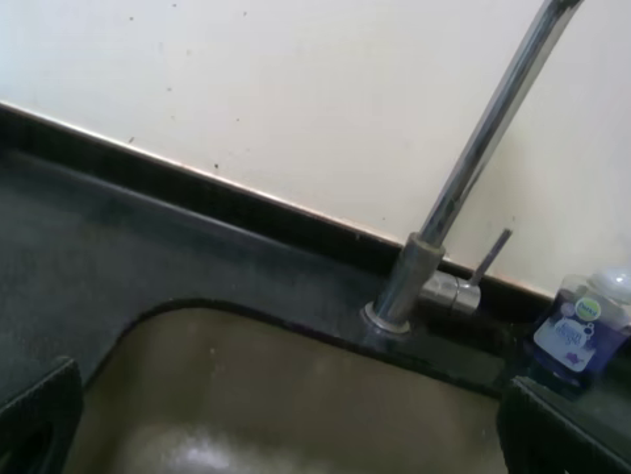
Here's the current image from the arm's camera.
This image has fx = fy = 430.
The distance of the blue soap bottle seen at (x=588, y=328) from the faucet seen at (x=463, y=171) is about 232 millimeters.
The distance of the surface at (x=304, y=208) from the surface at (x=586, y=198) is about 316 millimeters.
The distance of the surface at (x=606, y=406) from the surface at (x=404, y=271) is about 258 millimeters.
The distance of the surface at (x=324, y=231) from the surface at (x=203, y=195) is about 149 millimeters.
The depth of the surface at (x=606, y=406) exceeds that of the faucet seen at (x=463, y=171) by 77 millimeters.
